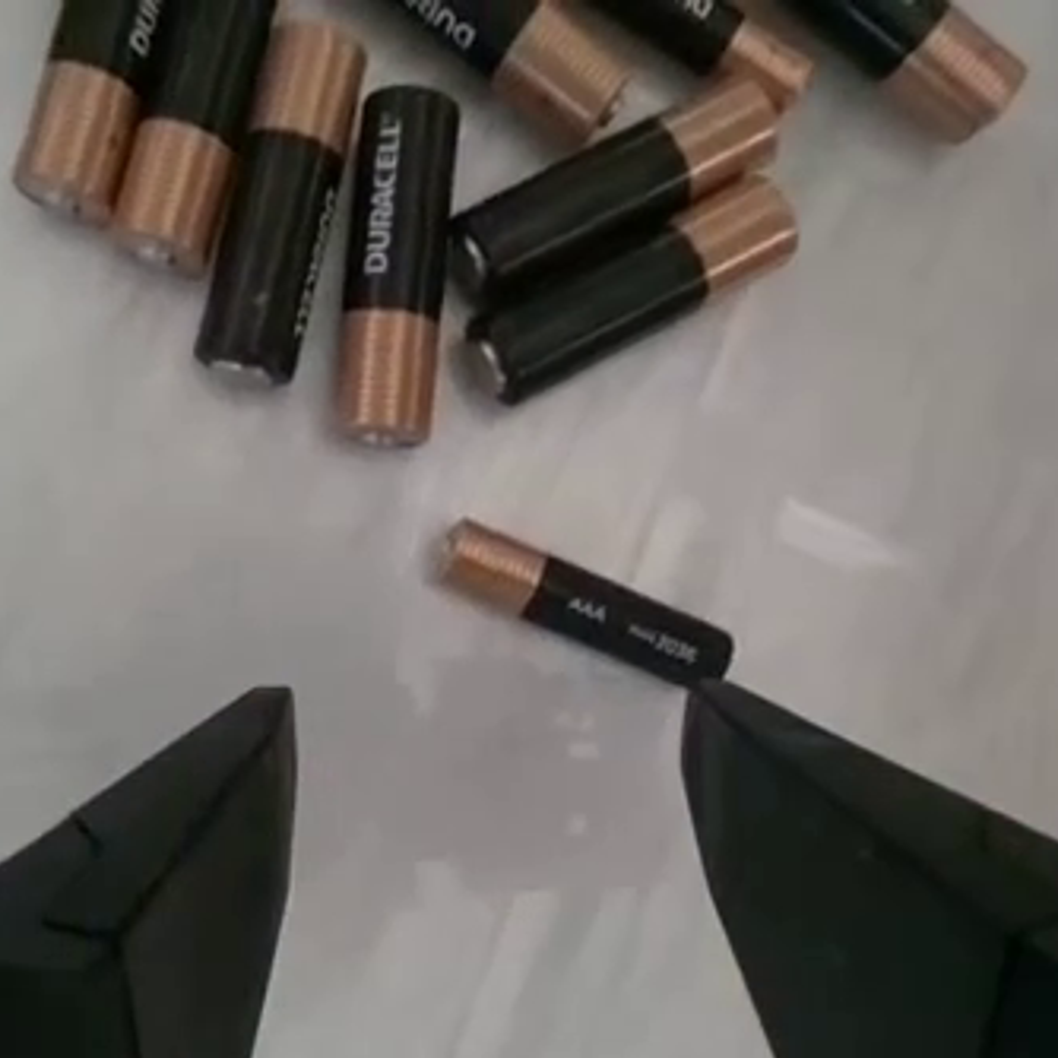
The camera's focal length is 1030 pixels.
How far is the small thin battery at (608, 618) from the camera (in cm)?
14.7
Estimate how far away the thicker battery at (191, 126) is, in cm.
13.0
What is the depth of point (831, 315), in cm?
15.8
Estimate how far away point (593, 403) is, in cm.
15.3
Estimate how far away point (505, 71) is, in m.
0.146
